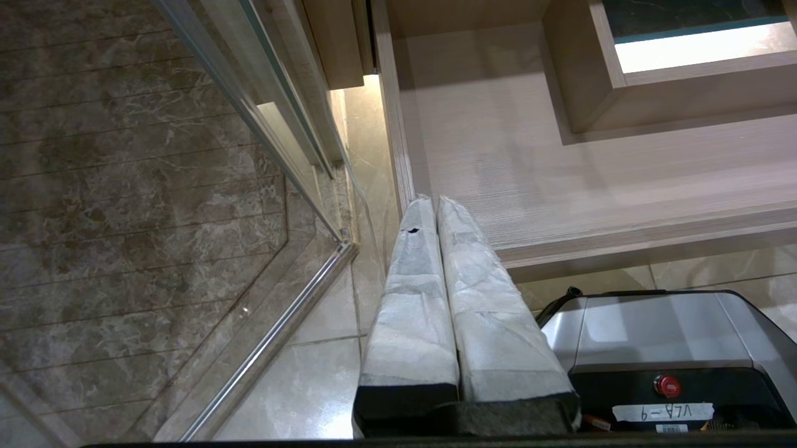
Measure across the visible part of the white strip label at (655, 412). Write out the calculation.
True size: about 12.8 cm
Endpoints: (613, 413), (713, 412)
Apparent size = sqrt((713 - 613)^2 + (413 - 412)^2) = 100 px
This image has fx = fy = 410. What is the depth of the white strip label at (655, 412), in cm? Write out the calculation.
Distance from the camera = focal length * true size / apparent size = 410 * 12.8 / 100 = 52.5 cm
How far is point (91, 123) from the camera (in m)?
0.880
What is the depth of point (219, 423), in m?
0.731
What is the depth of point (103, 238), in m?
0.807
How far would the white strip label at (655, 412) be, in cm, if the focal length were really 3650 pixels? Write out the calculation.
Distance from the camera = focal length * true size / apparent size = 3650 * 12.8 / 100 = 467.2 cm
